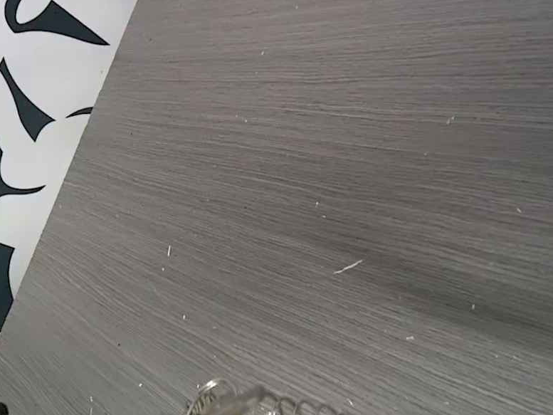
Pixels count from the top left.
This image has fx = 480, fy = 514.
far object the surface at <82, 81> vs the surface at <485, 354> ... The surface at <82, 81>
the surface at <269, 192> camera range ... 0.44 m
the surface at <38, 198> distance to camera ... 0.66 m
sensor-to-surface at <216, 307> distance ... 0.43 m
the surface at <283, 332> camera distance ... 0.39 m
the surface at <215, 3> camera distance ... 0.57 m
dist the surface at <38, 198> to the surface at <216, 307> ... 0.40 m
